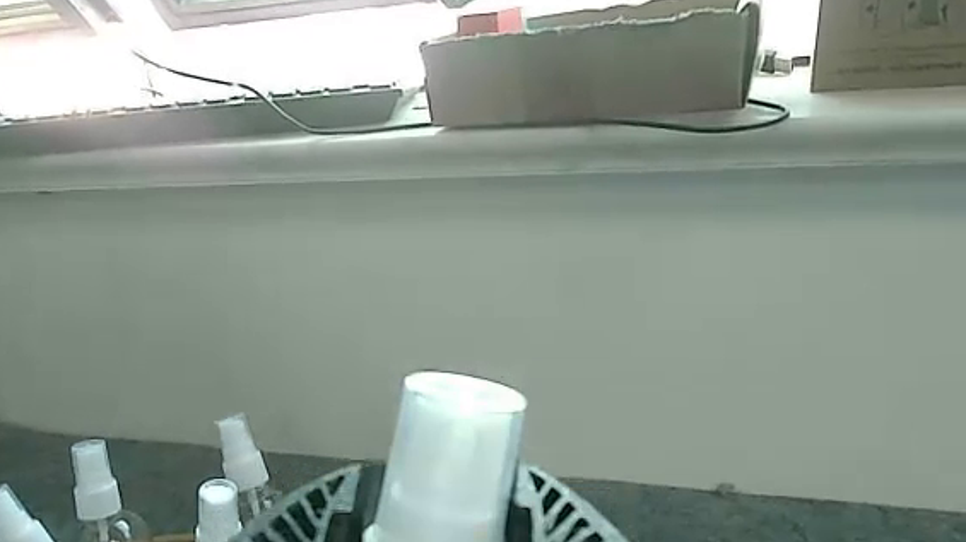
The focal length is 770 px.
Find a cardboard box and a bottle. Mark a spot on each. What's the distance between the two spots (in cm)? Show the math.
Cardboard box: at (667, 55), depth ≈ 39.0 cm
Bottle: at (113, 525), depth ≈ 43.6 cm
Offset in the image plane ≈ 38.8 cm
Depth offset = 43.6 - 39.0 = 4.6 cm
Straight-line distance = √(offset in the image plane² + depth offset²) = √(38.8² + 4.6²) = 39.1 cm
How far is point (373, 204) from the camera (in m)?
0.53
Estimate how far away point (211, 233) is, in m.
0.58
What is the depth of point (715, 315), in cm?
48.6
